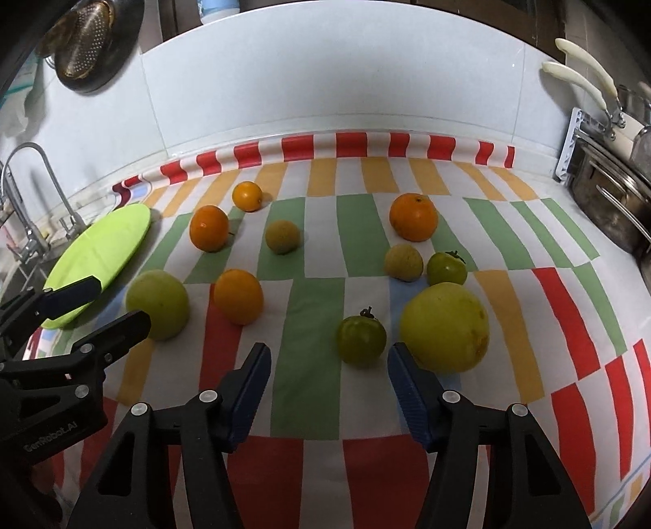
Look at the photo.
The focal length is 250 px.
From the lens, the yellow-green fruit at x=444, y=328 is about 103 mm away.
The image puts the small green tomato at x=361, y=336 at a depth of 126 mm.
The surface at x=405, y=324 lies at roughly 122 mm from the camera.
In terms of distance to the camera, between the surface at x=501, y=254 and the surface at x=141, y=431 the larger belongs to the surface at x=501, y=254.
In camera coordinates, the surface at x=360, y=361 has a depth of 128 mm.
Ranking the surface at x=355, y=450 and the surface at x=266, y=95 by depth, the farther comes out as the surface at x=266, y=95.
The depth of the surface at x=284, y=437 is 110 mm.
